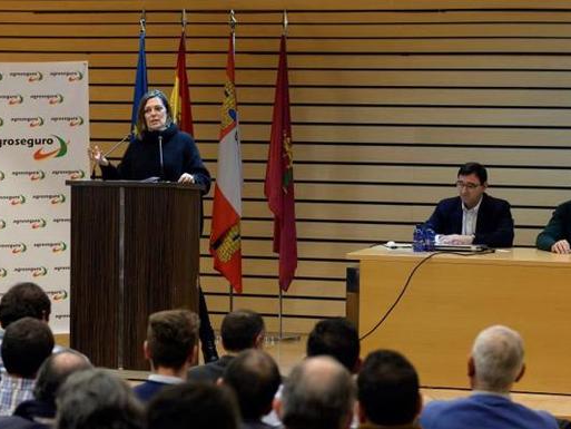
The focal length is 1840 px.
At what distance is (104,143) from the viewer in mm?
15129

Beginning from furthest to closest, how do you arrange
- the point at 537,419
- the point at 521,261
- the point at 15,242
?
the point at 15,242
the point at 521,261
the point at 537,419

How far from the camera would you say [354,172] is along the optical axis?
14542 mm

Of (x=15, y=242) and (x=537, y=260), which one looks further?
(x=15, y=242)

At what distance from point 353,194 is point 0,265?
3216 millimetres

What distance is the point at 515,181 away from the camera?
555 inches

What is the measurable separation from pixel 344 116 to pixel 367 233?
945mm

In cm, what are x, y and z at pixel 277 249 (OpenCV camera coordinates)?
(-6, 26, 1380)

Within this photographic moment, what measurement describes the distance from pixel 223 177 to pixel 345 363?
7460mm

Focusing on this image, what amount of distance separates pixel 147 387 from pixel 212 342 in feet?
16.4

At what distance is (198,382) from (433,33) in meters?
11.0

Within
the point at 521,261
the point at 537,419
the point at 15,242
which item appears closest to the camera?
the point at 537,419

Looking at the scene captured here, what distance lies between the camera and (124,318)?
8810mm

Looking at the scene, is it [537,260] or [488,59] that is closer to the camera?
[537,260]

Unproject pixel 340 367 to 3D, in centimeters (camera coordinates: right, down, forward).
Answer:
(13, 36, 427)

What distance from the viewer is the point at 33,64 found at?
41.0 feet

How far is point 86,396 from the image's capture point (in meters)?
3.81

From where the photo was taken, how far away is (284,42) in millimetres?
13528

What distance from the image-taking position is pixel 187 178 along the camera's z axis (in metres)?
9.17

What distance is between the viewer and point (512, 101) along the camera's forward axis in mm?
14065

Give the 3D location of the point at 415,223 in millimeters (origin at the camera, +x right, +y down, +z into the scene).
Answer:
(1028, 70, 14487)

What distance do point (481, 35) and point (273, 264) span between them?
2.50m
